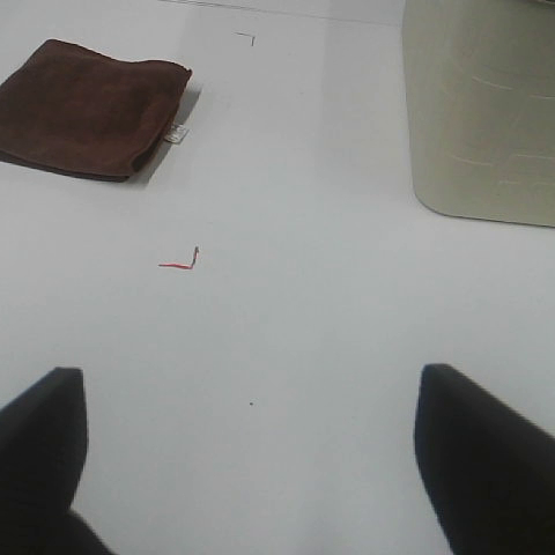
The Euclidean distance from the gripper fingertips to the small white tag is 44.6 cm.
